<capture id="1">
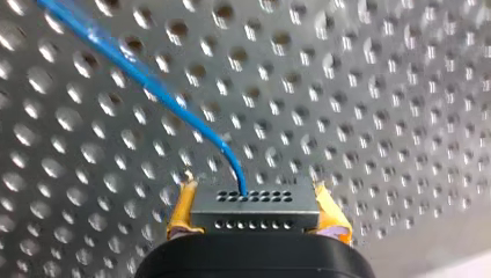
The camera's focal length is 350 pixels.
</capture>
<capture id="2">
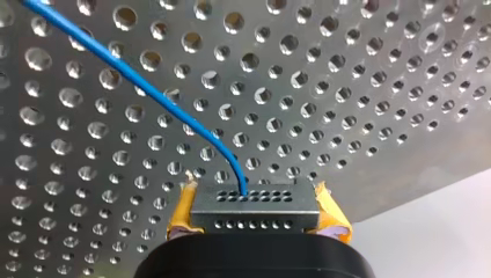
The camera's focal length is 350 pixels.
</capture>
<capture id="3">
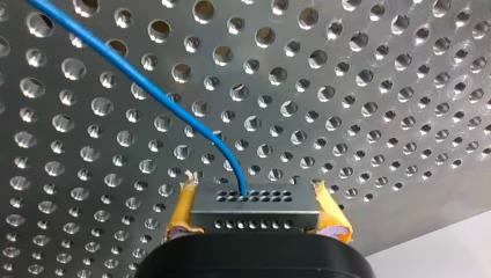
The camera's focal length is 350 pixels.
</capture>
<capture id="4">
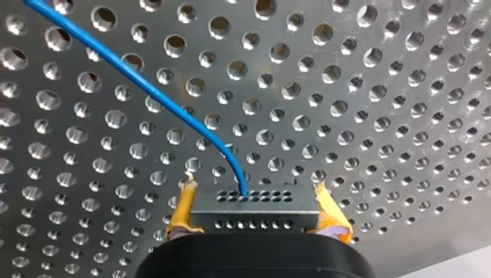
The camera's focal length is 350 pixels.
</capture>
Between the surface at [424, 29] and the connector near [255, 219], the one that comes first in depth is the connector near [255, 219].
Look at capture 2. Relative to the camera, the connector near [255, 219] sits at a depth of 110 mm.
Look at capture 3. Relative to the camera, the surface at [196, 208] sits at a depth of 112 mm.
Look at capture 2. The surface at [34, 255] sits 215 mm from the camera.
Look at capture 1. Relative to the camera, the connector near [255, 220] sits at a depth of 111 mm.
